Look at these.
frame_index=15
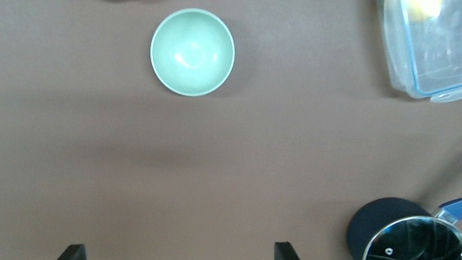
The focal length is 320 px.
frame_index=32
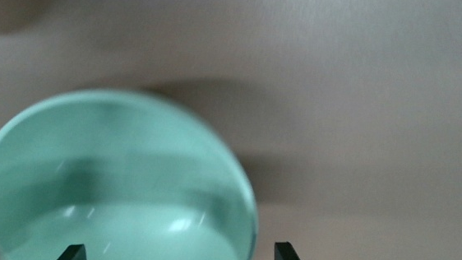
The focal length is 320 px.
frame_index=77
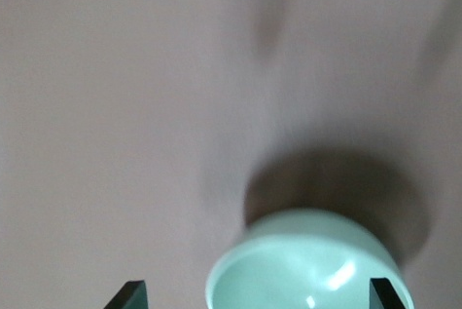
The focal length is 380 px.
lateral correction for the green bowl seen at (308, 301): right by 1.2 inches
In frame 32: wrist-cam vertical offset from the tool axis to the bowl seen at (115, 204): up by 0.3 inches
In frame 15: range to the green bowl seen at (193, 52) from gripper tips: 17.2 inches
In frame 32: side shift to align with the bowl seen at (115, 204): left by 1.8 inches
